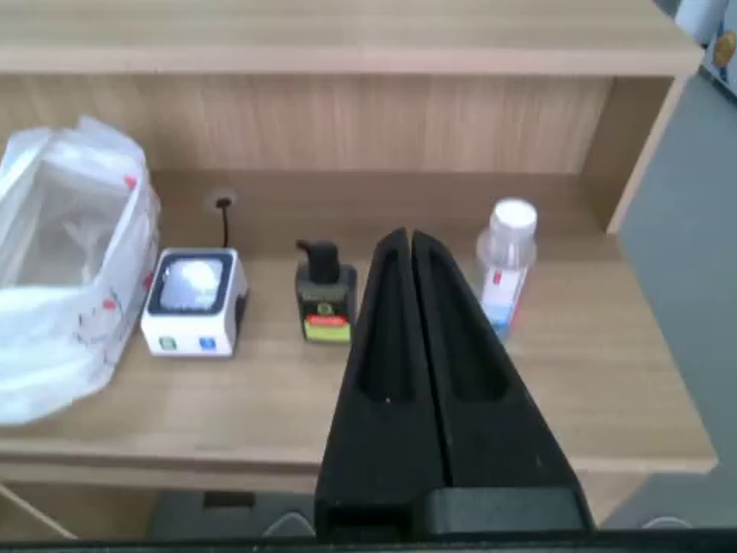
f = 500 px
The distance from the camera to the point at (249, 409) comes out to 0.52 m.
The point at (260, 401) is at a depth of 0.52 m.
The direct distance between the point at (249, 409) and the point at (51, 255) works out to 0.34 m.
